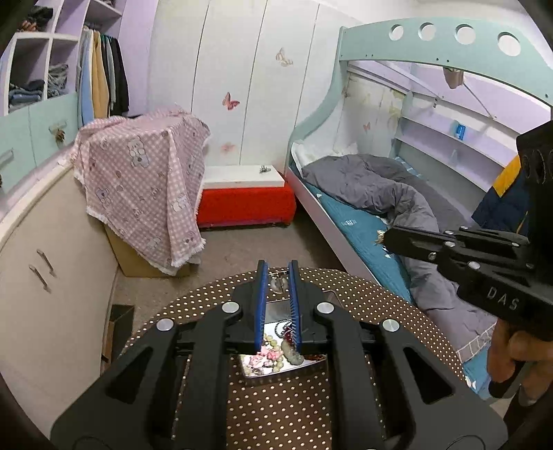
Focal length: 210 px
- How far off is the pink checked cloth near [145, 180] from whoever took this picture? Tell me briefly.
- The distance between the lens and the pink checked cloth near [145, 180] is 0.75 m.
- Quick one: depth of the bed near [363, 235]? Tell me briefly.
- Looking through the camera, the bed near [363, 235] is about 0.99 m away.
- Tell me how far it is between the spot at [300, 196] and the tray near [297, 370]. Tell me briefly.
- As the crow flies, the spot at [300, 196] to the tray near [297, 370] is 1.36 m.
